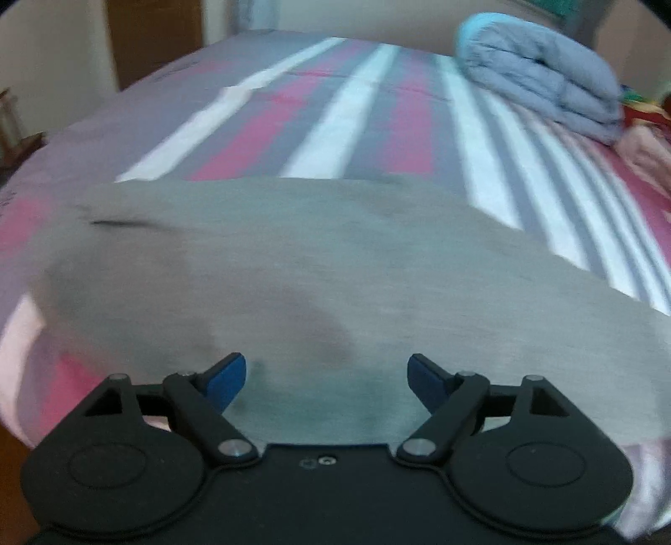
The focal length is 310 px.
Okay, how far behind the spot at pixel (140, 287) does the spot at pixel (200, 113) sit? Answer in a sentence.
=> The distance from the camera to the spot at pixel (200, 113) exceeds that to the spot at pixel (140, 287) by 213 millimetres.
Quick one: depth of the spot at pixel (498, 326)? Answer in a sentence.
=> The spot at pixel (498, 326) lies at roughly 225 millimetres from the camera.
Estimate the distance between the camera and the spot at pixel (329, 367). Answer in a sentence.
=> Looking through the camera, the spot at pixel (329, 367) is about 196 millimetres away.
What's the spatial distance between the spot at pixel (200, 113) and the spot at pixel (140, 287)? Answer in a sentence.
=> Measured in 3D, the distance from the spot at pixel (200, 113) to the spot at pixel (140, 287) is 362 millimetres.
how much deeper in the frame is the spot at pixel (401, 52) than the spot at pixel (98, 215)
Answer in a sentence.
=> The depth of the spot at pixel (401, 52) minus the depth of the spot at pixel (98, 215) comes out to 587 millimetres.
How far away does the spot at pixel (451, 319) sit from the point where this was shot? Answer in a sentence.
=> Seen from the camera, the spot at pixel (451, 319) lies at a depth of 225 millimetres.
